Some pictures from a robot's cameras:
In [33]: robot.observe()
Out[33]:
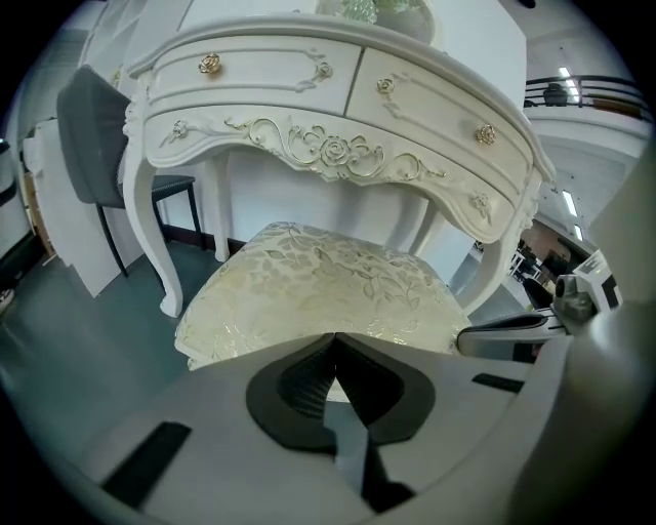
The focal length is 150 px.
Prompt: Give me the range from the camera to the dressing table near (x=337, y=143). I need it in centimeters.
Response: 17.8 cm, roughly.

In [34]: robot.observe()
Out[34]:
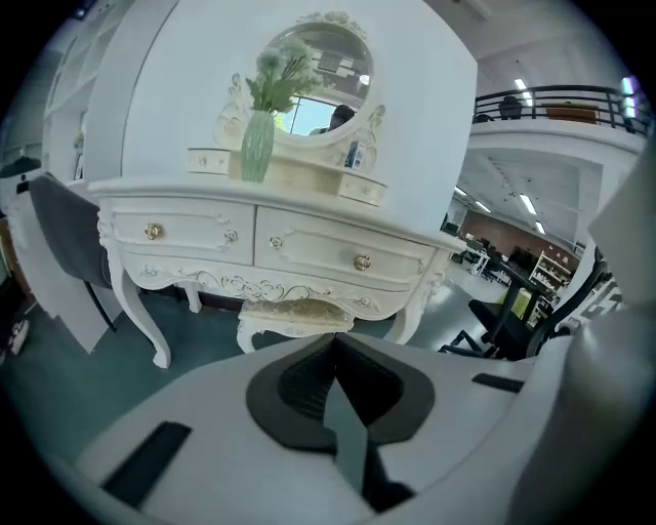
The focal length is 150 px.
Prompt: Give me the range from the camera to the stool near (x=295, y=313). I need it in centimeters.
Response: About 45.6 cm from the camera.

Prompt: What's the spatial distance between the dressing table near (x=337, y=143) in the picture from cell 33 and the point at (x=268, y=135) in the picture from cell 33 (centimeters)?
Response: I get 9.6 cm.

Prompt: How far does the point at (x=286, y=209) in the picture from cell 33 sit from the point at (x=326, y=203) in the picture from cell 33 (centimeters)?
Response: About 17.8 cm, straight-line.

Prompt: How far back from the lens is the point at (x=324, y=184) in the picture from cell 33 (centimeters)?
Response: I'd say 59.3 cm.

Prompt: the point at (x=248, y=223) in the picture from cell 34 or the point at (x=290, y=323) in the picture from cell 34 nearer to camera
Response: The point at (x=248, y=223) in the picture from cell 34 is the nearer one.

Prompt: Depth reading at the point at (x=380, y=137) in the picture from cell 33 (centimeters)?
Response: Close to 17.4 cm.

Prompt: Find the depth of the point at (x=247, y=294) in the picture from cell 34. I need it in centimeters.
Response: Its depth is about 30.7 cm.

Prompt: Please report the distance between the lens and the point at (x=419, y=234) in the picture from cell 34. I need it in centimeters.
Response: About 27.3 cm from the camera.

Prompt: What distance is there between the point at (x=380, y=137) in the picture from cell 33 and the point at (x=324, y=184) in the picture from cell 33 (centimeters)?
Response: Estimated: 45.2 cm.

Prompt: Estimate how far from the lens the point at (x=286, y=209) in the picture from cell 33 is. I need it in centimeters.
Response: Looks like 65.3 cm.

